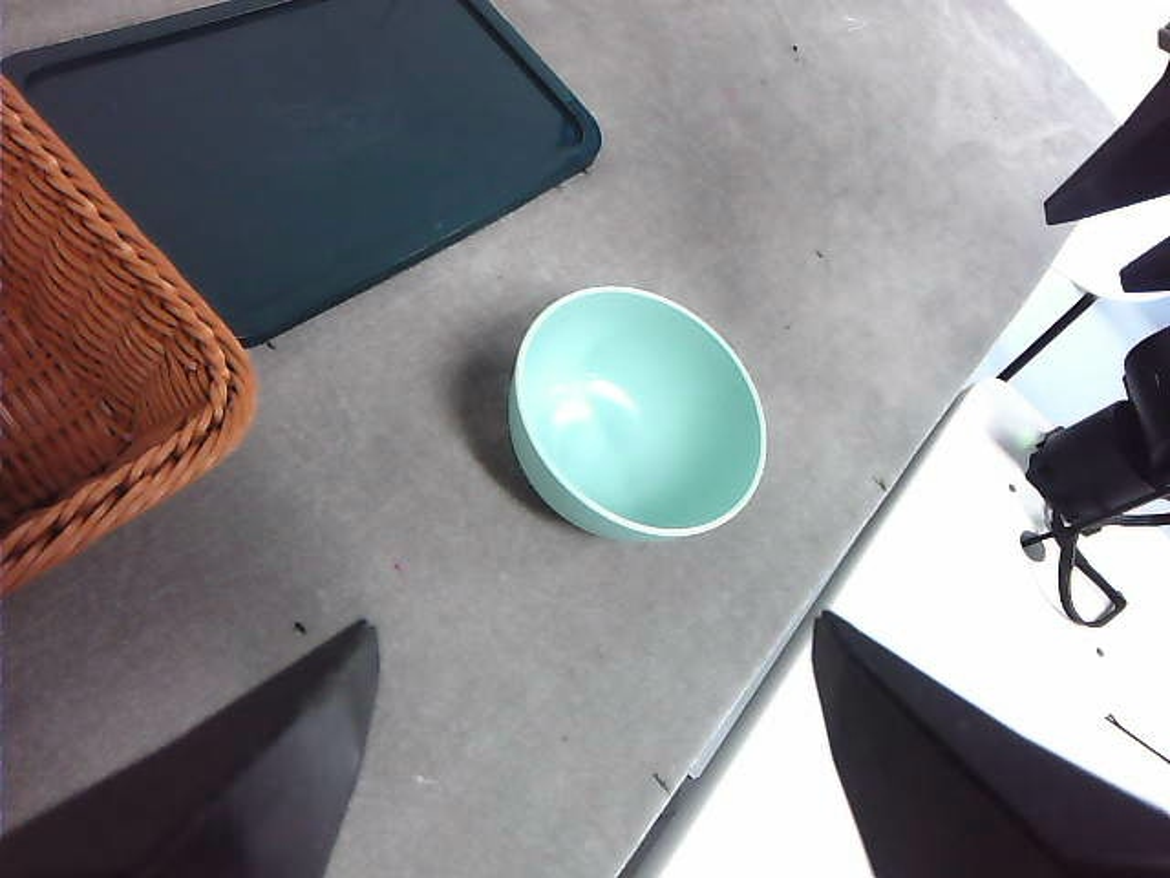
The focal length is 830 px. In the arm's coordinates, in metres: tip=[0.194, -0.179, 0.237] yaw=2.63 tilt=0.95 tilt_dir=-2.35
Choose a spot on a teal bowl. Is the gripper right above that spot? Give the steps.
Teal bowl: at (637, 414)
Spot straight below the gripper: (387, 821)
Error right in the image: about 0.099 m
Error up in the image: about 0.190 m
Image right, in the arm's axes = (cos(yaw), sin(yaw)) = (cos(2.63), sin(2.63)) = (-0.872, 0.490)
Image up, in the arm's axes = (-sin(yaw), cos(yaw)) = (-0.490, -0.872)
Move = error right * image right + error up * image up = 0.099 * (-0.872, 0.490) + 0.190 * (-0.490, -0.872) = (-0.179, -0.117) m
Goal = tip + move = (0.194, -0.179) + (-0.179, -0.117) = (0.015, -0.296) m
Distance to move = sqrt((-0.179)^2 + (-0.117)^2) = 0.214 m
Lined up (within 0.02 m)? 0.214 >= 0.02, so no
